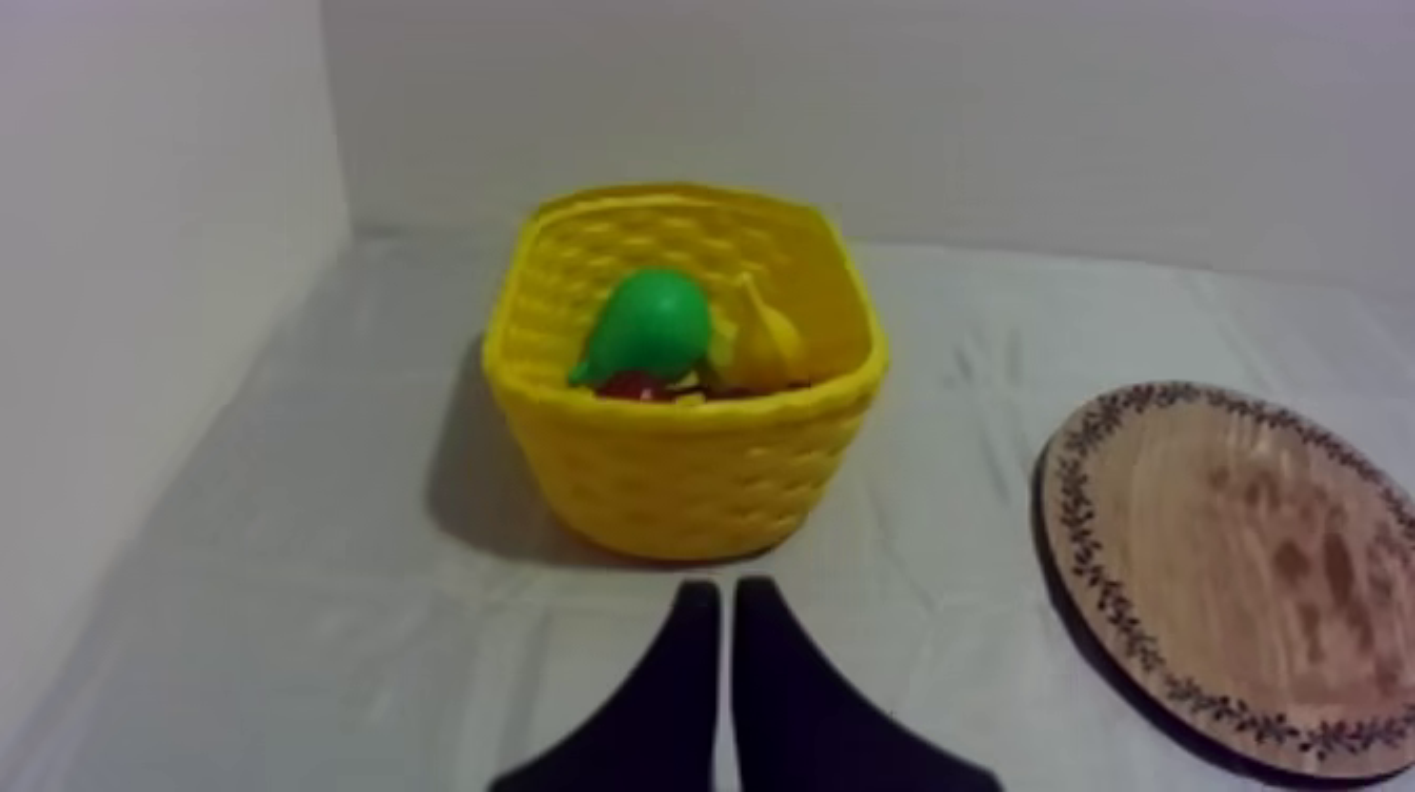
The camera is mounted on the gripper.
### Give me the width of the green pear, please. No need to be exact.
0.07 m

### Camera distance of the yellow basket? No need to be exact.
0.35 m

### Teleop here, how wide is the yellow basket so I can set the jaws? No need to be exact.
0.19 m

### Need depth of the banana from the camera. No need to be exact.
0.47 m

